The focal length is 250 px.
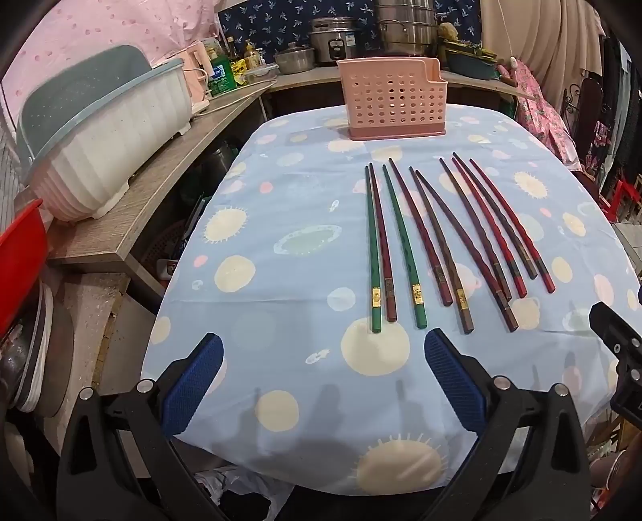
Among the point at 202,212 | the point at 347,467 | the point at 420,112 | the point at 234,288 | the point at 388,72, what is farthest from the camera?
the point at 202,212

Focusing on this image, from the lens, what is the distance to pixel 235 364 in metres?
0.191

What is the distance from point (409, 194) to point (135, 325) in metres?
0.458

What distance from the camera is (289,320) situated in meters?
0.211

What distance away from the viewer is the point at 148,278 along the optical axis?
33.1 cm

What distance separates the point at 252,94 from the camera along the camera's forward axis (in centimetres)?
56.3

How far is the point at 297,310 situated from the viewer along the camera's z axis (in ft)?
0.709

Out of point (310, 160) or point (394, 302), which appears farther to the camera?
point (310, 160)

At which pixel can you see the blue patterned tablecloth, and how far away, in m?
[281,281], 0.239 m

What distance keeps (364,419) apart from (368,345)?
59mm

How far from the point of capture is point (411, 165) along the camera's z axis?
0.322 meters

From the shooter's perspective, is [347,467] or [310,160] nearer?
[347,467]

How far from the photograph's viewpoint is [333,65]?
34.17 inches

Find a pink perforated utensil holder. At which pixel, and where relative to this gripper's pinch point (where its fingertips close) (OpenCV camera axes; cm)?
(395,100), offset (12.2, -29.8, 20.3)

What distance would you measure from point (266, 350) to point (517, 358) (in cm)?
21.6

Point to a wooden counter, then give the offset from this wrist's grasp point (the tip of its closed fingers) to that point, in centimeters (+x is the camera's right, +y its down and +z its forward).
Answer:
(133, 200), offset (-29.7, -12.8, 16.7)

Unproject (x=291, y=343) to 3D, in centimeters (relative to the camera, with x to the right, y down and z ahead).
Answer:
(-2.6, 7.0, 19.7)

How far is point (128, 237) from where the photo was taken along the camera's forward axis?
0.794 ft

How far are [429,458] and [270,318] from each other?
179 mm

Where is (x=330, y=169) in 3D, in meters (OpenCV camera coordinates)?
(0.013, -0.132, 0.344)
